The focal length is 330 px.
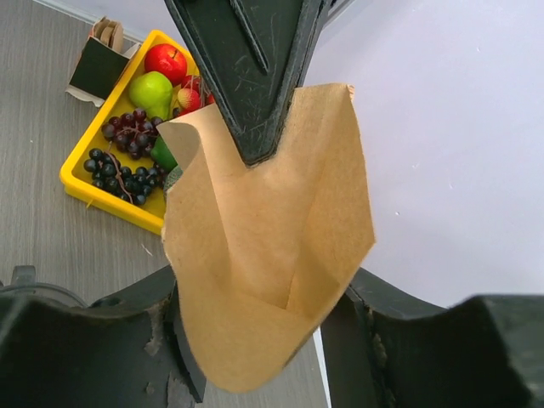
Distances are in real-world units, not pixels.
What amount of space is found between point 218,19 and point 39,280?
42.1cm

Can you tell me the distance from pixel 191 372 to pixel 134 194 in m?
0.447

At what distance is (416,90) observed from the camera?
595mm

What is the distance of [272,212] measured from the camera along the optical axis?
132mm

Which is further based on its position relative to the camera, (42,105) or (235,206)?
(42,105)

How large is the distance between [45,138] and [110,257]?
0.196 m

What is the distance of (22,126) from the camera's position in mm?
462

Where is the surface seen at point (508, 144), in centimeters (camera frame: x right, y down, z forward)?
(34.5, -8.6, 48.3)

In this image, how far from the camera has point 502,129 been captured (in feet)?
1.607

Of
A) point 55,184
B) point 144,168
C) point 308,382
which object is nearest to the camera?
point 55,184

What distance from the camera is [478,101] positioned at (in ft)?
1.697

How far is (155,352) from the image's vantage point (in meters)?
0.063

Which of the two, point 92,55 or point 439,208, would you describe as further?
point 439,208

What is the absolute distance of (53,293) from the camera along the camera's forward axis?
0.276m

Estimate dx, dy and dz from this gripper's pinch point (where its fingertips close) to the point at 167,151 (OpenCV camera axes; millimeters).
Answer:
(-159, -97, 358)

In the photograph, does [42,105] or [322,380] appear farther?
[322,380]

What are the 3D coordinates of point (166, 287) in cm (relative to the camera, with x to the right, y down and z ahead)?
(-2.8, 2.2, 8.6)

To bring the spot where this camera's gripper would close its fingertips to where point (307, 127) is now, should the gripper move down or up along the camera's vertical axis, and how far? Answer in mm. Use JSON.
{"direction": "up", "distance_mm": 48}

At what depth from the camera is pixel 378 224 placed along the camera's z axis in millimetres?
624

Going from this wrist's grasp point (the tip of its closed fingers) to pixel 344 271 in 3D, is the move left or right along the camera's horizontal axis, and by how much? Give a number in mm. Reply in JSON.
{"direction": "right", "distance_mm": 23}

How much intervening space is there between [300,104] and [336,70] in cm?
66.2

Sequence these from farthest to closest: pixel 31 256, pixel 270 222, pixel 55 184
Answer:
pixel 55 184 → pixel 31 256 → pixel 270 222

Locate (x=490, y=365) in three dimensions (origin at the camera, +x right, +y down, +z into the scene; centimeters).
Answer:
(2.2, 1.7, 3.4)

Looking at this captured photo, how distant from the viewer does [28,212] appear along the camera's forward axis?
42.8 centimetres

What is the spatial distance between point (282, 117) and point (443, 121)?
20.32 inches

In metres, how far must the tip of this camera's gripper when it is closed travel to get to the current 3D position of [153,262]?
0.411

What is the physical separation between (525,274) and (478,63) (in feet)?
1.075
